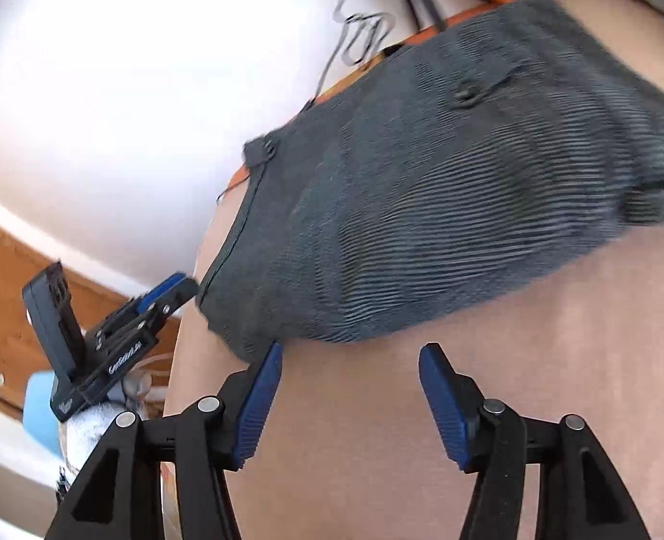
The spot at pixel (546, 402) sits 7 cm from the camera.
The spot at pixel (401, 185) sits 13 cm from the camera.
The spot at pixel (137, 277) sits 126 cm from the camera.
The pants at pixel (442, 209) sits 11 cm from the camera.
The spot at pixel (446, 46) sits 15 cm from the camera.
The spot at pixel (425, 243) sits 11 cm from the camera.
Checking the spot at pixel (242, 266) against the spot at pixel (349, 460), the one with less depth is the spot at pixel (349, 460).
